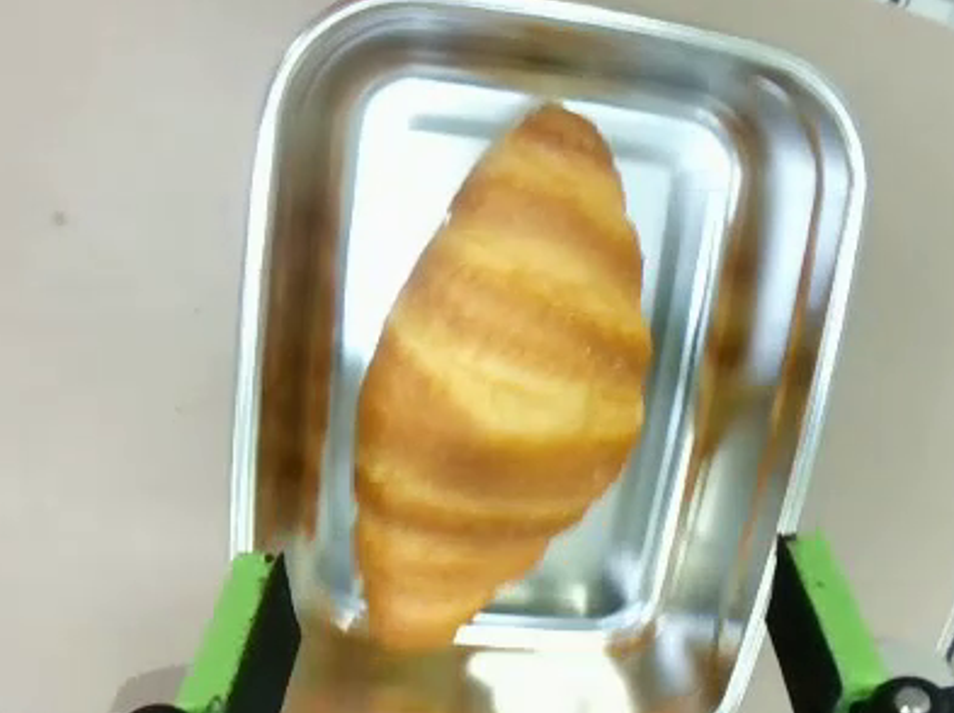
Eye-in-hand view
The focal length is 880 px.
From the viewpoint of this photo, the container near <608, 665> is 247 mm away.
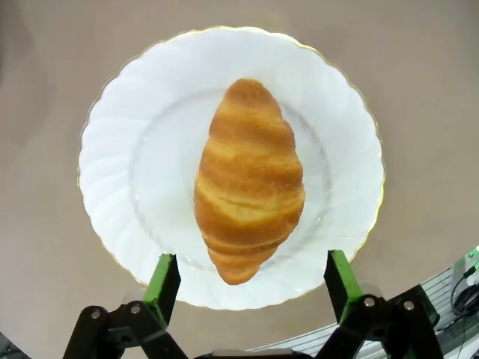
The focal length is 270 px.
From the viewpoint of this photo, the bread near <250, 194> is 143 mm away.
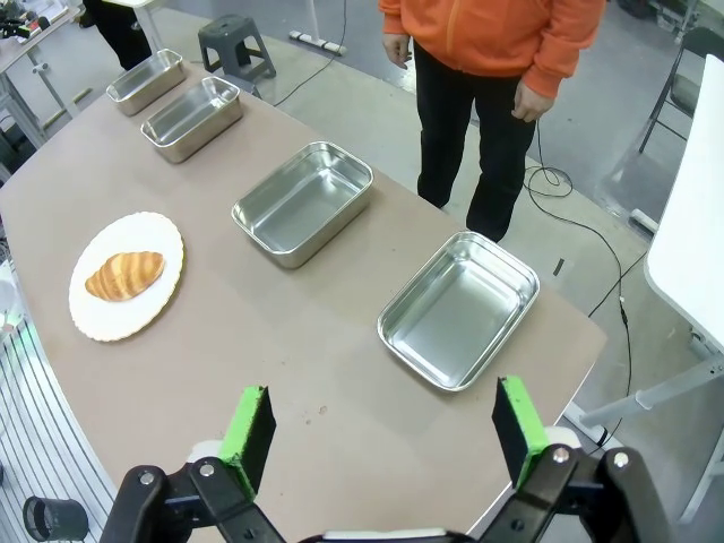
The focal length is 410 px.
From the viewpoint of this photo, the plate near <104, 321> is 525 mm away.
